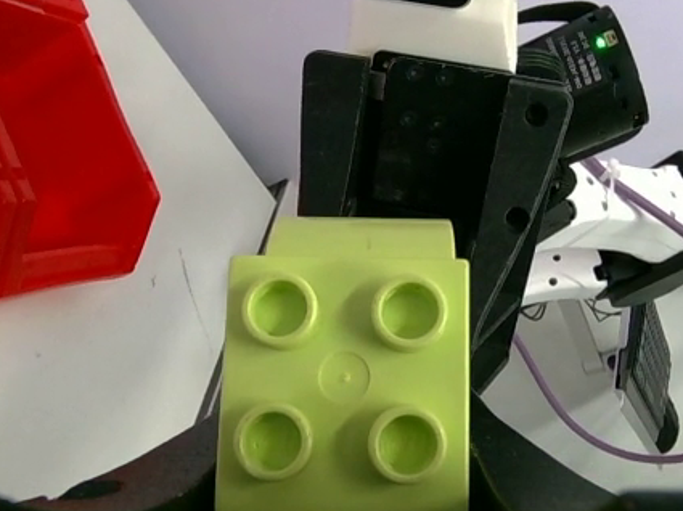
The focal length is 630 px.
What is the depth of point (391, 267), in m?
0.09
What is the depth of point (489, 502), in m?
0.07
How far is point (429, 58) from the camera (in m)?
0.20
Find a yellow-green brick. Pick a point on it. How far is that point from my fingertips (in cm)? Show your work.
Where the fingertips would meet: at (366, 373), depth ≈ 14.9 cm
Yellow-green brick: at (341, 479), depth ≈ 8.2 cm
Forward = object depth - fingertip depth = 8.2 - 14.9 = -6.7 cm
Right of the fingertips ≈ -0.1 cm
Down from the fingertips ≈ 0.6 cm
Straight-line distance = sqrt(forward^2 + right^2 + down^2) = sqrt((-6.7)^2 + (-0.1)^2 + 0.6^2) = 6.7 cm
